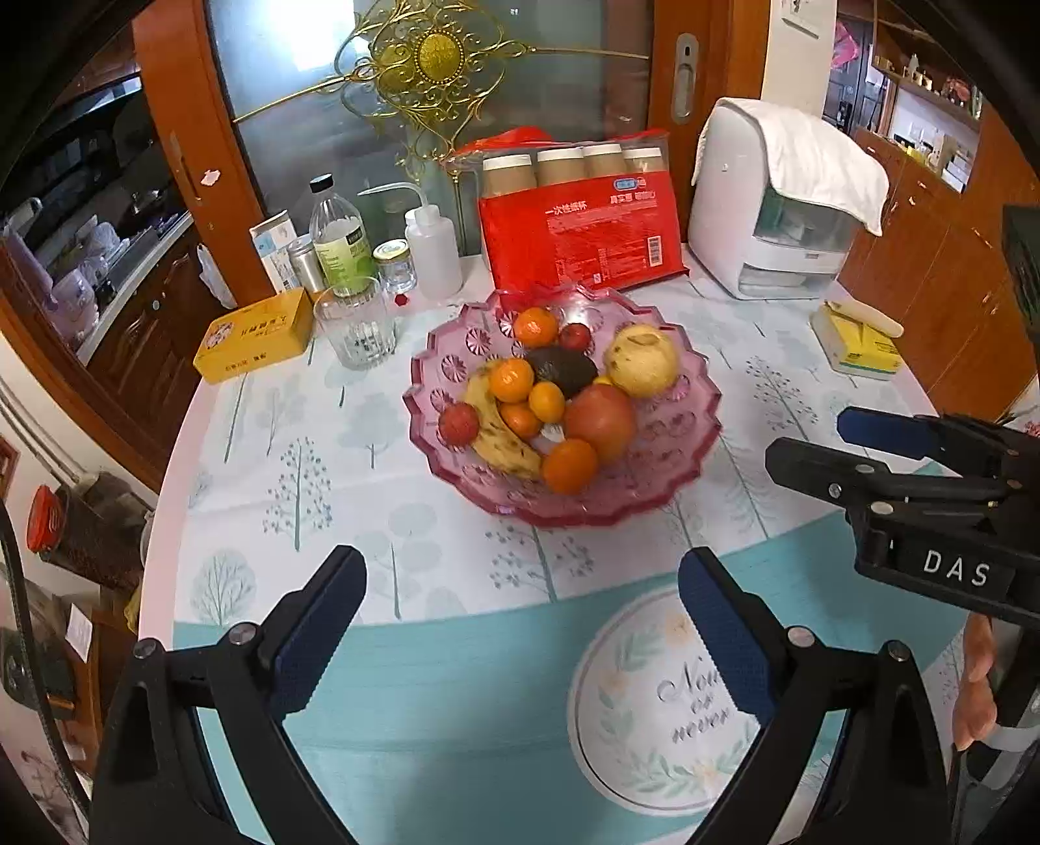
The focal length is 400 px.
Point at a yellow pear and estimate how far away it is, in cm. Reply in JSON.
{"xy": [643, 361], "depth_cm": 32.0}
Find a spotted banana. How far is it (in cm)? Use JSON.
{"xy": [496, 435], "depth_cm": 32.6}
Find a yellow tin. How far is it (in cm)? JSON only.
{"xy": [254, 344], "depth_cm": 44.1}
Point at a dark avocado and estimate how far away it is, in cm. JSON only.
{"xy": [560, 370], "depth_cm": 36.8}
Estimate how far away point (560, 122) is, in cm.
45.0
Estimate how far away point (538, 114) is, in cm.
43.1
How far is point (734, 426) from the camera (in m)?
0.383
